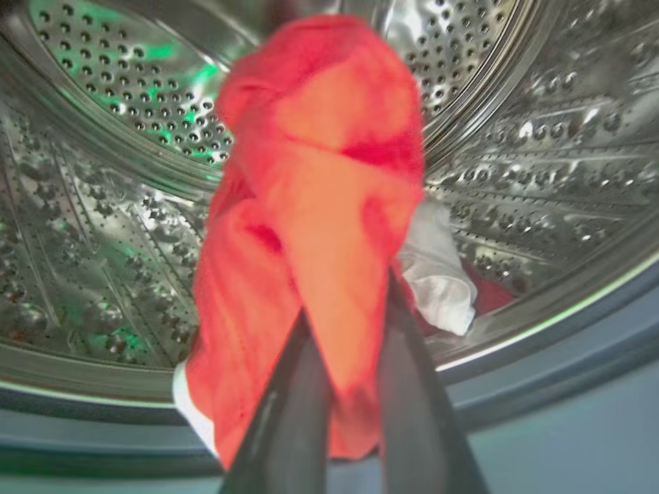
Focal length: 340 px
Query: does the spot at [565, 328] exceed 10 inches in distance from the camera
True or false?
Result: false
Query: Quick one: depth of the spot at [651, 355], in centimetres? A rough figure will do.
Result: 12
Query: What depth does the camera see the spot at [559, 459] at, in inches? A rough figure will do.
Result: 5
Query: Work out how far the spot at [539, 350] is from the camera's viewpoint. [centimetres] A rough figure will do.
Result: 16
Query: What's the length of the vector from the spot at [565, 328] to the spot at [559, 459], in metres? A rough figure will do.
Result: 0.06
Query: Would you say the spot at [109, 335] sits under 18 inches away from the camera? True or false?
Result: true
